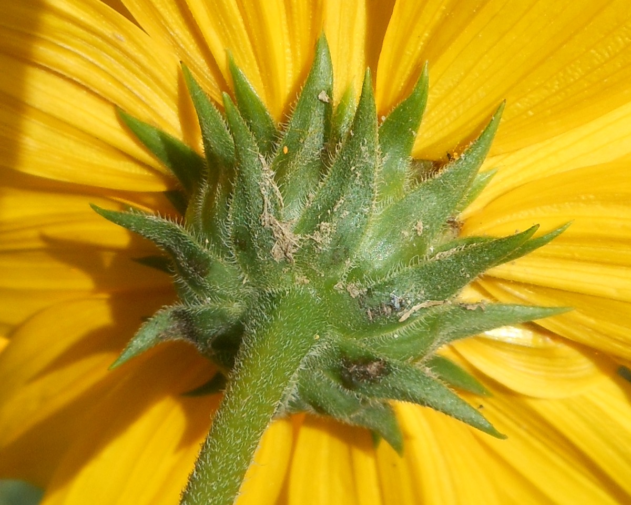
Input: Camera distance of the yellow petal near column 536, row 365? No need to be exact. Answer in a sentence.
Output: The yellow petal near column 536, row 365 is at a depth of 3 inches.
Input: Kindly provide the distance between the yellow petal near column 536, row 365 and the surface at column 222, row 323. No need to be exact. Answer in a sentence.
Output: The vector from the yellow petal near column 536, row 365 to the surface at column 222, row 323 has a length of 1 inch.
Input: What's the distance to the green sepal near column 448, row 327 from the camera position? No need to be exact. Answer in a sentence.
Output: Relative to the camera, the green sepal near column 448, row 327 sits at a depth of 2 inches.
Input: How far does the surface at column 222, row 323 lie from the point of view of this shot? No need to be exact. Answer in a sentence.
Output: The scene depth at the surface at column 222, row 323 is 2 inches.
